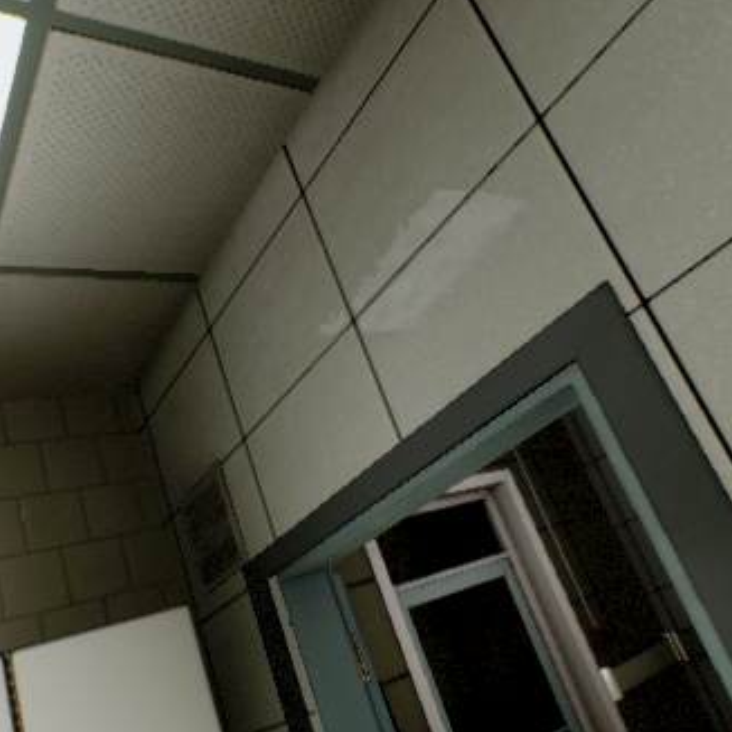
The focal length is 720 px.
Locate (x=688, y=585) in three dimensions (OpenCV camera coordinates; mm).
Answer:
(627, 426, 1359)

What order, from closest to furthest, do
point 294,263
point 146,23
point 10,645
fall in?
1. point 146,23
2. point 294,263
3. point 10,645

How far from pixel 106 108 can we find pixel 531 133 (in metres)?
1.19

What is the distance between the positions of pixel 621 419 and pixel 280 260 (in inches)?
54.2

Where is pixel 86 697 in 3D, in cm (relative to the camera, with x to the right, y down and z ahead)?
(-88, 105, 228)

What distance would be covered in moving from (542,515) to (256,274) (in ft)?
9.81

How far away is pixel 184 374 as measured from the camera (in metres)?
3.10

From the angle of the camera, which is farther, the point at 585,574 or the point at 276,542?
the point at 585,574

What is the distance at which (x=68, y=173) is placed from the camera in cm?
220

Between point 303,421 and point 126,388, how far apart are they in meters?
1.49

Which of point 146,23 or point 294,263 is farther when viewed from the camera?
point 294,263

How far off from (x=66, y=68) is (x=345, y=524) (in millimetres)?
1486

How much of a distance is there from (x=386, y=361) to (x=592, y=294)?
0.71 m

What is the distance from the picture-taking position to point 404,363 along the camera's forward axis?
1.97 meters

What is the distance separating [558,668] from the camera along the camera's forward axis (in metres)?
4.30

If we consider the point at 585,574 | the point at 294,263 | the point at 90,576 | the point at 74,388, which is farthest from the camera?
the point at 585,574

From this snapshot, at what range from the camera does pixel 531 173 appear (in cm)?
161

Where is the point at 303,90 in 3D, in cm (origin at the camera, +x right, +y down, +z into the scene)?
(-19, -85, 223)

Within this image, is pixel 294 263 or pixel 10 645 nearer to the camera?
pixel 294 263

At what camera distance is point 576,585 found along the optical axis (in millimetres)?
4556

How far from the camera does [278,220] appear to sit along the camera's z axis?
245 cm

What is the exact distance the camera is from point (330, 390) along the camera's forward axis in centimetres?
226

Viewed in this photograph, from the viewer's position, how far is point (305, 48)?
2083 millimetres
